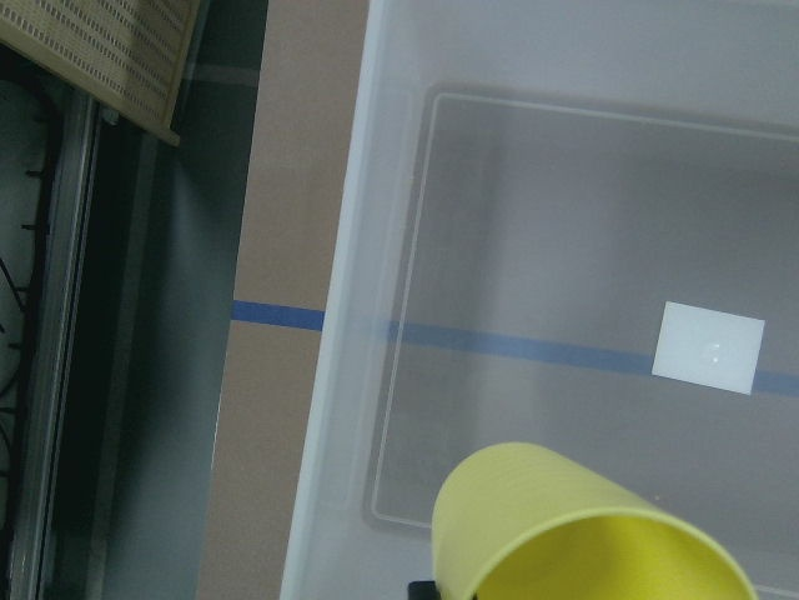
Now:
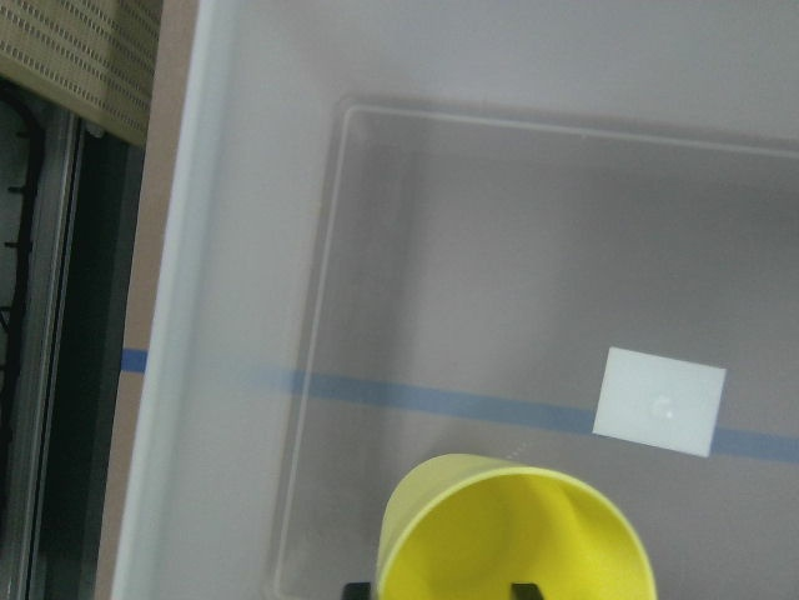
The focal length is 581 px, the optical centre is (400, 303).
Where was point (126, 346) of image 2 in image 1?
[236, 299]
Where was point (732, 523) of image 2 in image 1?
[769, 450]
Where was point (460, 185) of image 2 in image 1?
[536, 162]
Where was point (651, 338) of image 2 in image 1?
[701, 294]
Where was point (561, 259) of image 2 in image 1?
[624, 226]
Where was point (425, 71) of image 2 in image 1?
[508, 62]
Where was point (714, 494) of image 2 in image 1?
[754, 426]
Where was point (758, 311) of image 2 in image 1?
[792, 271]
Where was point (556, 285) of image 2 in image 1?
[620, 249]
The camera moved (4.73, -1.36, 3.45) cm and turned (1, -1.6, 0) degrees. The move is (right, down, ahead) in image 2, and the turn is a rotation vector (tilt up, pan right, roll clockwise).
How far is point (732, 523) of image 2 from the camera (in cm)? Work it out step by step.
In image 1: (769, 450)
Lens distortion: small
With the camera's turn undone = (769, 450) rotated by (-1, 1.6, 0) degrees = (794, 464)
Parallax in x = 794 − 732 = 62 px
Pixels from centre = 794 − 400 = 394 px
Depth = (focal length × move right − pixels from centre × move ahead) / parallax = (581 × 4.73 − 394 × 3.45) / 62 = (2748.13 − 1359.3) / 62 = 1388.83 / 62 = 22.4 cm
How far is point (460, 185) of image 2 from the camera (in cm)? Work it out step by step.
In image 1: (536, 162)
Lens distortion: small
With the camera's turn undone = (536, 162) rotated by (-1, 1.6, 0) degrees = (553, 172)
Parallax in x = 553 − 460 = 93 px
Pixels from centre = 553 − 400 = 153 px
Depth = (focal length × move right − pixels from centre × move ahead) / parallax = (581 × 4.73 − 153 × 3.45) / 93 = (2748.13 − 527.85) / 93 = 2220.28 / 93 = 23.9 cm
